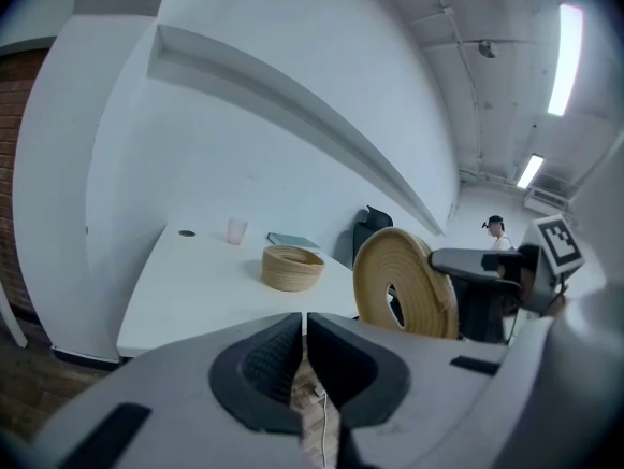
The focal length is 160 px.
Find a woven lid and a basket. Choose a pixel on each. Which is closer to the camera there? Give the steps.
Woven lid: pixel (393, 257), depth ≈ 21.9 cm
Basket: pixel (289, 269), depth ≈ 42.5 cm
Depths: 21.9 < 42.5
Answer: woven lid
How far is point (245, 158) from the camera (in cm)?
69.2
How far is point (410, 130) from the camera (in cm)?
114.0
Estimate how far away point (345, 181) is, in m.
1.082
